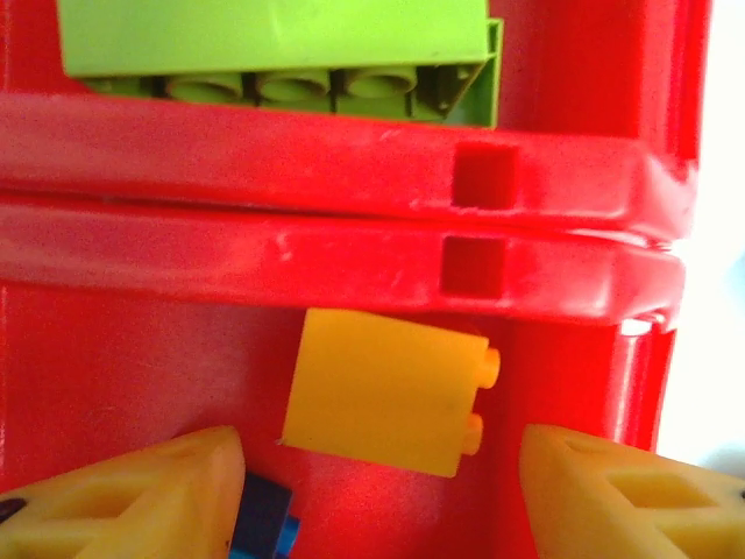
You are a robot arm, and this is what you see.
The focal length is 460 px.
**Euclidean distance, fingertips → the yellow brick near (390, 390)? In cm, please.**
1.7 cm

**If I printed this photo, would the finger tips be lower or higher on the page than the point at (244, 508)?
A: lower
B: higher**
B

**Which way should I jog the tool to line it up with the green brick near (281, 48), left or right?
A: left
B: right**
A

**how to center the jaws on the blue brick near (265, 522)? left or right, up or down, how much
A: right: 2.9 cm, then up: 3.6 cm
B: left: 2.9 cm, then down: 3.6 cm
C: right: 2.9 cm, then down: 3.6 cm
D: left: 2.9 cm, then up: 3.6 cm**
B

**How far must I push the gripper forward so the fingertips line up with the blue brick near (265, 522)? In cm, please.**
1.0 cm

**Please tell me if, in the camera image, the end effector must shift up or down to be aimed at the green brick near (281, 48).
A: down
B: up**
B

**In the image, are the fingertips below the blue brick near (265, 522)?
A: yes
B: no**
B

